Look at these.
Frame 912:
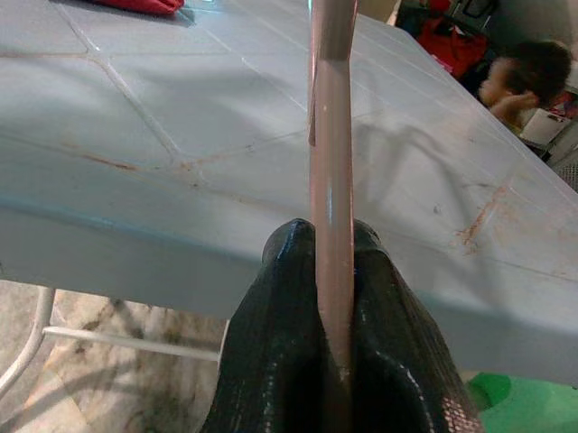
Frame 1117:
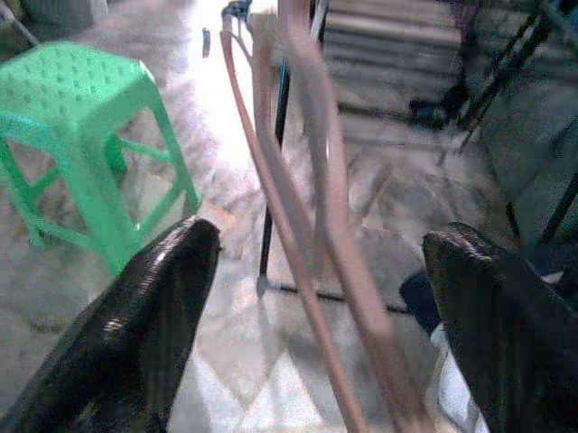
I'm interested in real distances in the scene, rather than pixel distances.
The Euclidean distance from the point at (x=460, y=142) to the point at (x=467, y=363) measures 132 centimetres.
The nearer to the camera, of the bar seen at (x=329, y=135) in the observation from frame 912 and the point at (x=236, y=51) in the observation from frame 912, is the bar seen at (x=329, y=135) in the observation from frame 912.
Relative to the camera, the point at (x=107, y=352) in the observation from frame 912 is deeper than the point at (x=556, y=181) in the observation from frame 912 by 47 centimetres.
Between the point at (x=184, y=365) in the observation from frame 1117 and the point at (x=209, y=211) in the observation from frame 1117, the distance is 93 centimetres.
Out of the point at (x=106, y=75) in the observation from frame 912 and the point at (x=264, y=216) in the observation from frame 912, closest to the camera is the point at (x=264, y=216) in the observation from frame 912.
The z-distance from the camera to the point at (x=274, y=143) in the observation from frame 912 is 19 centimetres.
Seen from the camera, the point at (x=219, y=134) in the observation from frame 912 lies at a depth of 18 centimetres.
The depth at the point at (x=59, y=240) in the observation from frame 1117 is 90 centimetres.
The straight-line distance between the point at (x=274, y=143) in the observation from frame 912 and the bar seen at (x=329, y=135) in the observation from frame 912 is 12 centimetres.
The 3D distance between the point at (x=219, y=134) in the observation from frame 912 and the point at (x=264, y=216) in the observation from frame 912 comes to 6 centimetres.
